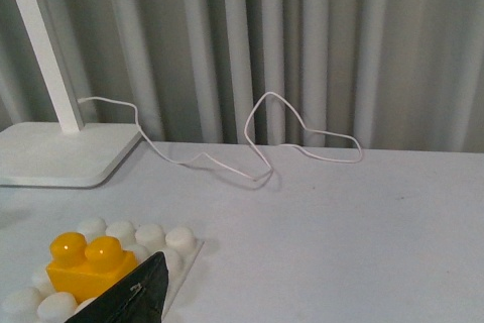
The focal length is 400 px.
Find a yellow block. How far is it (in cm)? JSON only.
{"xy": [83, 268], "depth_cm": 31.2}
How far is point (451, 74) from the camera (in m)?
0.561
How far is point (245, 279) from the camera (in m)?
0.366
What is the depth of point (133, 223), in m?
0.438
